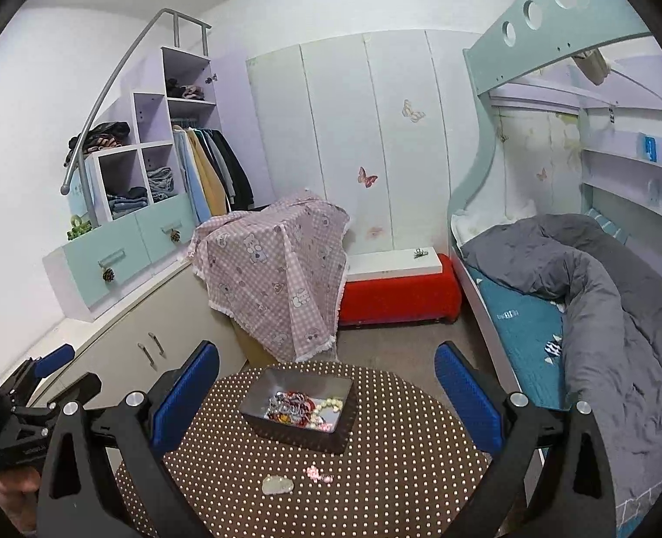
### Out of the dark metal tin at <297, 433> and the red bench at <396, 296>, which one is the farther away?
the red bench

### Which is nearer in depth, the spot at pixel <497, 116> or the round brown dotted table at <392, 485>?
the round brown dotted table at <392, 485>

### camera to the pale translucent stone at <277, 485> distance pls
approximately 0.252 m

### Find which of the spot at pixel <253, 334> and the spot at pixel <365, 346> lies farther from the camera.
the spot at pixel <365, 346>

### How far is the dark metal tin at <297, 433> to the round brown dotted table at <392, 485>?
approximately 0.140 m

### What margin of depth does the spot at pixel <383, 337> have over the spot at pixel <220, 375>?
approximately 0.356 m

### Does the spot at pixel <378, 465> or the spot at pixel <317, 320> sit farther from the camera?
the spot at pixel <317, 320>

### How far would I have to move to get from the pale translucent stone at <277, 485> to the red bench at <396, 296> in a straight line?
approximately 1.309 m

